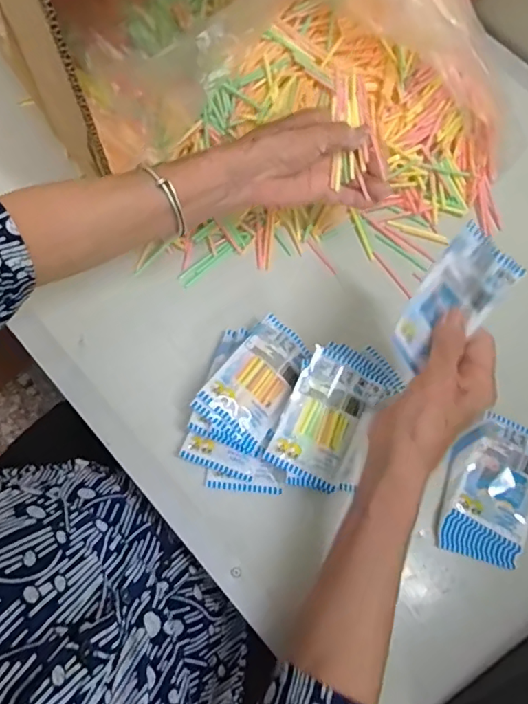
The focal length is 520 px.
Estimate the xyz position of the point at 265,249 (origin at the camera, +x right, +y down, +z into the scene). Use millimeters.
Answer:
(1, -102, 519)

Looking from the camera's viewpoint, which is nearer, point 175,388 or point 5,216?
point 5,216

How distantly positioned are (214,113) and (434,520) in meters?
0.419

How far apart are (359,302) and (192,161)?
0.706 ft

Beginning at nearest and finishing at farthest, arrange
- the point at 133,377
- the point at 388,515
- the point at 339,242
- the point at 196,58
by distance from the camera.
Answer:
the point at 388,515
the point at 196,58
the point at 133,377
the point at 339,242

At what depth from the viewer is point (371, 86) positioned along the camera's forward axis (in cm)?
55.6

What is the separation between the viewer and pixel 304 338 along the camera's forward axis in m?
0.499

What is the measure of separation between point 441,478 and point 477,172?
0.315 meters

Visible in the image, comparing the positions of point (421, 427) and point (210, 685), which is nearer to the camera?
point (421, 427)

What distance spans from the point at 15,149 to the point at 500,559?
0.634 meters

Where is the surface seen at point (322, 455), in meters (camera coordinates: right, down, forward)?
(0.048, 0.084, 0.426)

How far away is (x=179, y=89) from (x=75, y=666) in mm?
472

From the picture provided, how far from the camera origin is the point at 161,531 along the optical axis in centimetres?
47.2

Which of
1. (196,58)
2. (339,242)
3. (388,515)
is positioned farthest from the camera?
(339,242)

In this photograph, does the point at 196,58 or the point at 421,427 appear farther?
the point at 196,58

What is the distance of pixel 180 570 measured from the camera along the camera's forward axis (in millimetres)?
452

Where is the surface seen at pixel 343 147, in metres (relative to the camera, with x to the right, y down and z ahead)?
(0.064, -0.166, 0.428)

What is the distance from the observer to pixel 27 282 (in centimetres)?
37.6

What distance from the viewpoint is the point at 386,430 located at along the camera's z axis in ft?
1.166

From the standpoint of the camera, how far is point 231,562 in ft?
1.397

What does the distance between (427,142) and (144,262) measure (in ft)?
1.050

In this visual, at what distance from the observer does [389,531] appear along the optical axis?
13.01 inches

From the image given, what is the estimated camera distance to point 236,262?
0.512m
